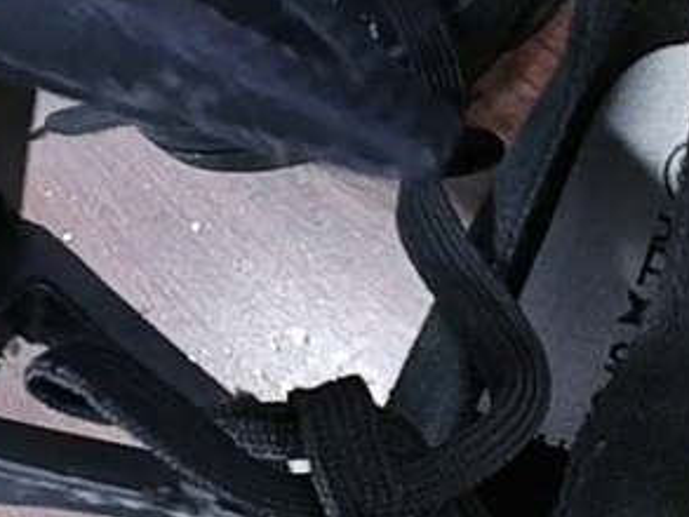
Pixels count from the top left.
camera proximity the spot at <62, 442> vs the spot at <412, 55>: The spot at <62, 442>
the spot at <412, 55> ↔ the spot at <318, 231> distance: 0.069 m
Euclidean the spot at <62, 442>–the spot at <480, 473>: 0.062 m
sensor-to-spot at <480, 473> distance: 0.103 m
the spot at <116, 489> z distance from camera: 0.113 m
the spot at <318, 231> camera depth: 0.218 m
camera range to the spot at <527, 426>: 0.107 m
